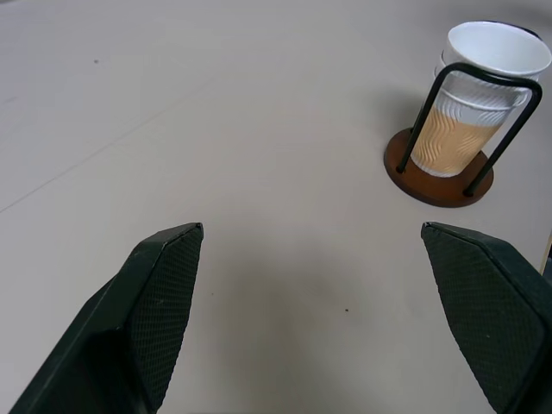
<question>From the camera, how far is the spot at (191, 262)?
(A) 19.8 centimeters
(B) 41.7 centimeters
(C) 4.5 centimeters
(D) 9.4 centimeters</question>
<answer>(D)</answer>
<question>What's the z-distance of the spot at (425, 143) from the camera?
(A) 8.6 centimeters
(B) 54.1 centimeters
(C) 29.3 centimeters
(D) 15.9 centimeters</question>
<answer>(C)</answer>
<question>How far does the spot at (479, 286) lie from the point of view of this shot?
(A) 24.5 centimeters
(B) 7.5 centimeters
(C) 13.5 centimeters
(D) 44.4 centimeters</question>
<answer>(B)</answer>
